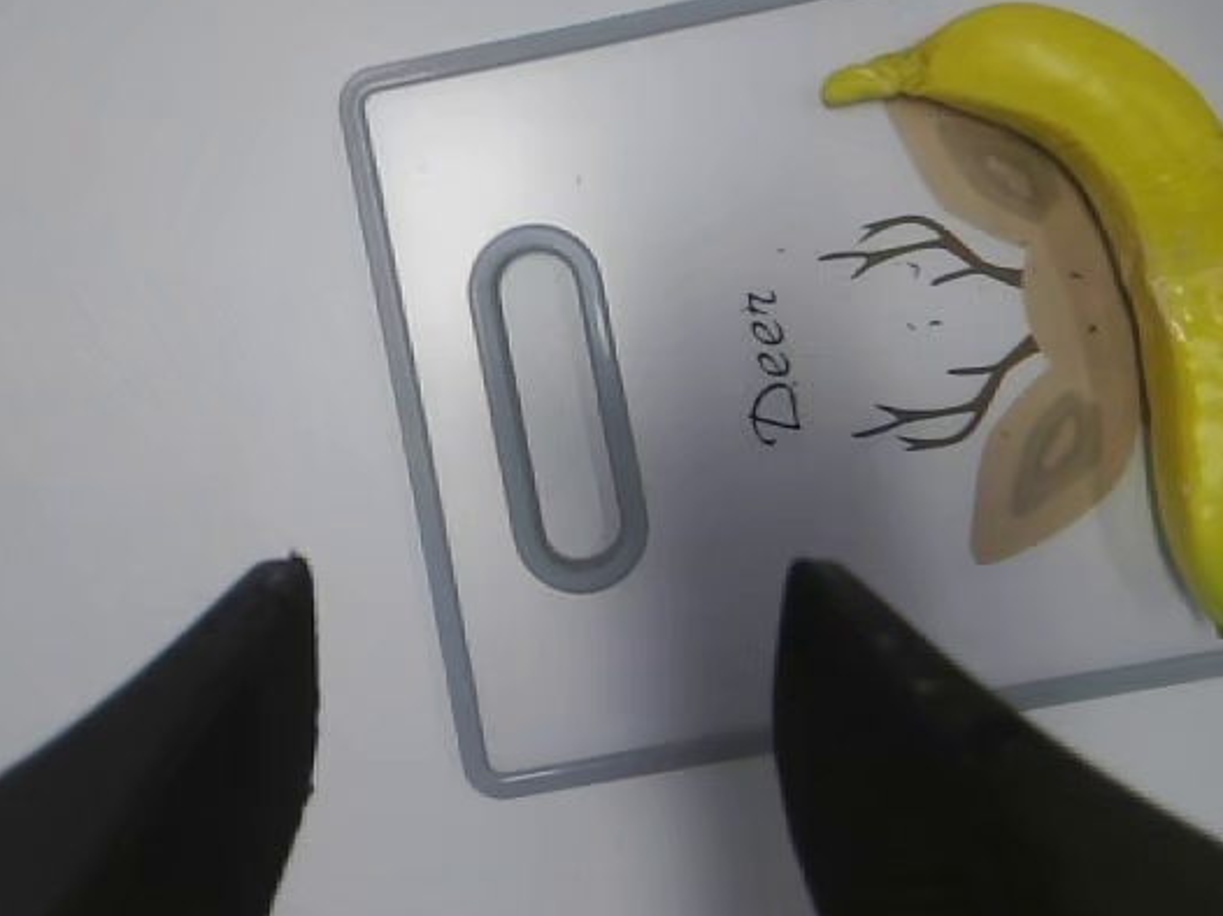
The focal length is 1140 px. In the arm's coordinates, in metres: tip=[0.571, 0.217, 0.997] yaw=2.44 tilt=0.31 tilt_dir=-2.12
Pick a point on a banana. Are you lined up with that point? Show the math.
Banana: at (1052, 75)
Going straight down, the gripper lands at: (565, 411)
Gap right in the image ~ 0.126 m
Gap up in the image ~ 0.095 m
Image right, in the arm's axes = (cos(yaw), sin(yaw)) = (cos(2.44), sin(2.44)) = (-0.764, 0.645)
Image up, in the arm's axes = (-sin(yaw), cos(yaw)) = (-0.645, -0.764)
Move = gap right * image right + gap up * image up = 0.126 * (-0.764, 0.645) + 0.095 * (-0.645, -0.764) = (-0.158, 0.009) m
New position = tip + move = (0.571, 0.217) + (-0.158, 0.009) = (0.413, 0.226) m
Length of the move = sqrt((-0.158)**2 + 0.009**2) = 0.158 m
Lined up (within 0.02 m)? 0.158 >= 0.02, so no
